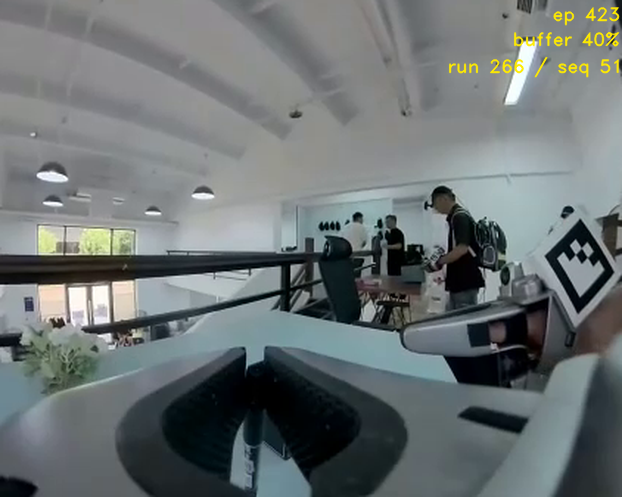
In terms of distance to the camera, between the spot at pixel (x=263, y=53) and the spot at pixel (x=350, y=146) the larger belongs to the spot at pixel (x=350, y=146).
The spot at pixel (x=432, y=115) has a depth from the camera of 3.85 m.
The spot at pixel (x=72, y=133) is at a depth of 2.65 m.
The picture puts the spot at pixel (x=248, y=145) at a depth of 5.57 m.
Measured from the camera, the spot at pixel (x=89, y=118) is 2.53 m away.
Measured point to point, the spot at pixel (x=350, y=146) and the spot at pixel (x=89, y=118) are 5.44 m apart.
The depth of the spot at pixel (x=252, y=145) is 5.60 m.
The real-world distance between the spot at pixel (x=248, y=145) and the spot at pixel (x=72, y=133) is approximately 4.36 m.
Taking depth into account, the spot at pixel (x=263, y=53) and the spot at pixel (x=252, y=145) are 3.17 m apart.
